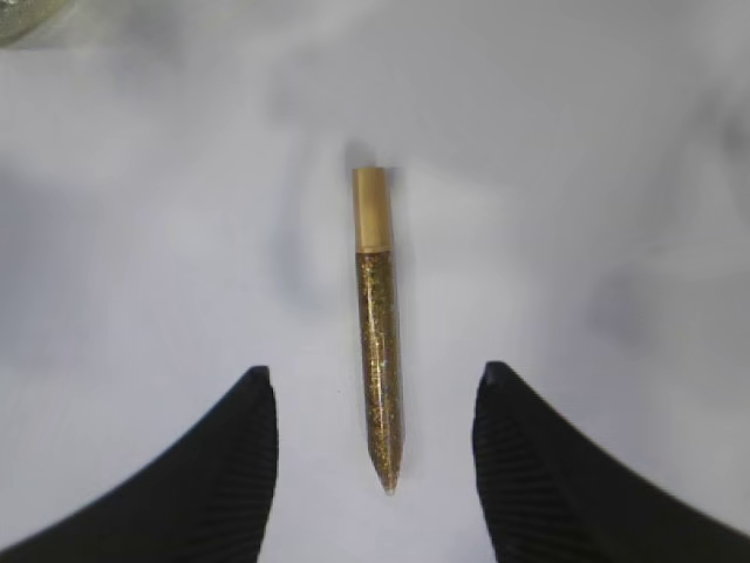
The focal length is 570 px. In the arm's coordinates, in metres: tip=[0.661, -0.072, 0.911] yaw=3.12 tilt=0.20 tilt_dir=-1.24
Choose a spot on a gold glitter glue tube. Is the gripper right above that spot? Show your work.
Gold glitter glue tube: at (376, 284)
Where the gripper would land: (385, 265)
Error right in the image ~ -0.003 m
Error up in the image ~ -0.007 m
Image right, in the arm's axes = (cos(yaw), sin(yaw)) = (cos(3.12), sin(3.12)) = (-1.000, 0.022)
Image up, in the arm's axes = (-sin(yaw), cos(yaw)) = (-0.022, -1.000)
Move = error right * image right + error up * image up = -0.003 * (-1.000, 0.022) + (-0.007) * (-0.022, -1.000) = (0.003, 0.007) m
New position = tip + move = (0.661, -0.072) + (0.003, 0.007) = (0.664, -0.065) m
Distance to move = sqrt(0.003**2 + 0.007**2) = 0.008 m
Lined up (within 0.02 m)? 0.008 < 0.02, so yes
